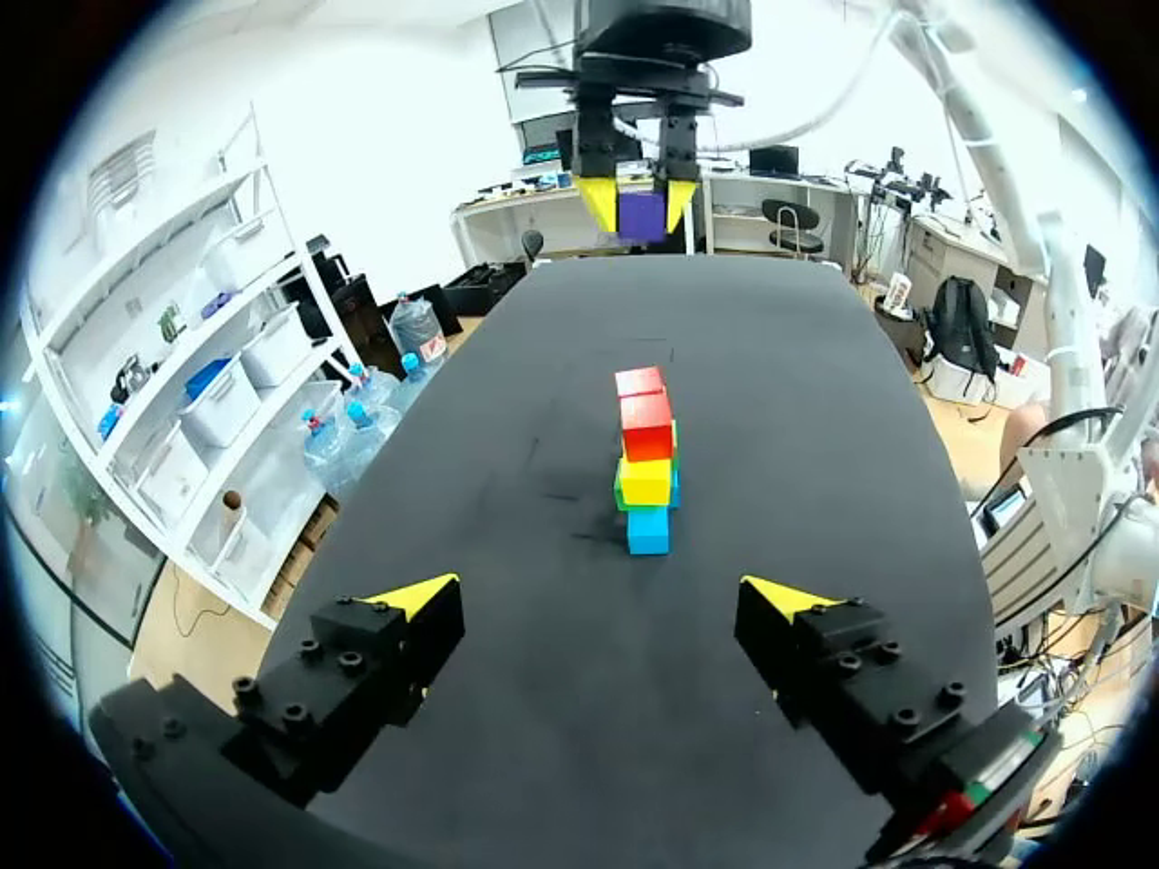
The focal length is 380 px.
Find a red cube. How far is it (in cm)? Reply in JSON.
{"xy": [645, 415], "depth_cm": 23.2}
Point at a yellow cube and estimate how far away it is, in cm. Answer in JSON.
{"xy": [645, 480], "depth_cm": 24.1}
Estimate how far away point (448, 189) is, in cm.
234.0
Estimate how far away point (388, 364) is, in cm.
180.0
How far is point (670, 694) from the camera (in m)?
0.213
